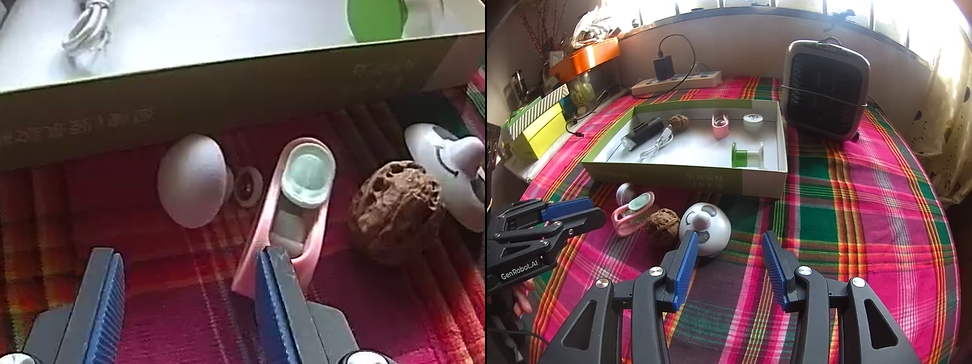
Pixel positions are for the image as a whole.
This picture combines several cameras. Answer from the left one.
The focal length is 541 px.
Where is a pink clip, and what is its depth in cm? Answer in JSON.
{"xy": [289, 208], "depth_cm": 14.4}
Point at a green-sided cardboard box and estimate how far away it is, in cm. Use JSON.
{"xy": [152, 116], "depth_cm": 16.1}
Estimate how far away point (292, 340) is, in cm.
8.6
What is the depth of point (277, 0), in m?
0.239
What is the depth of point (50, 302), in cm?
13.5
